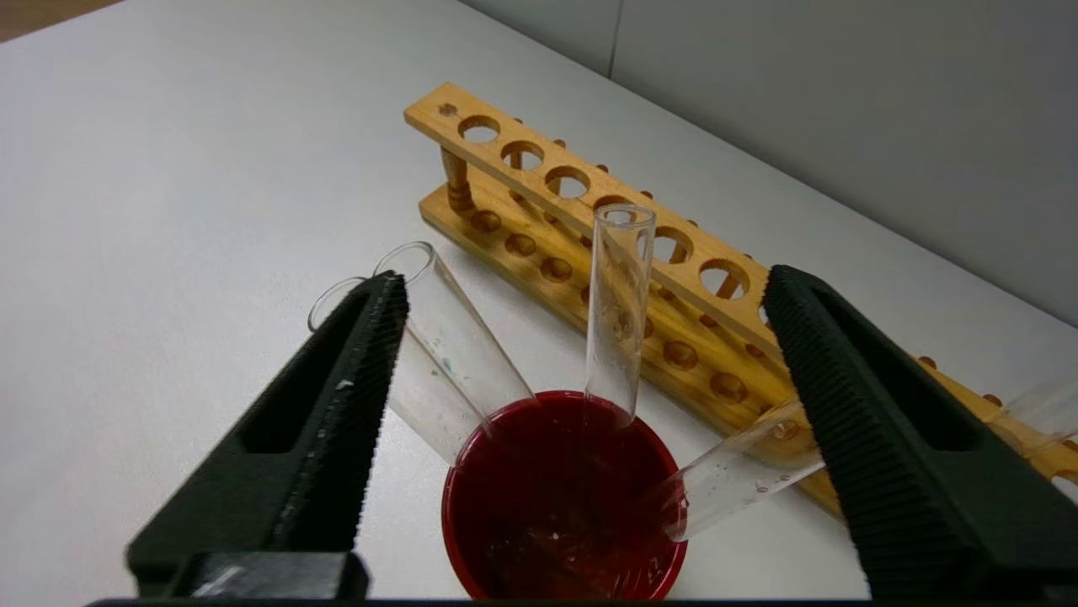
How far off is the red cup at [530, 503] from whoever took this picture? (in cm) 20.6cm
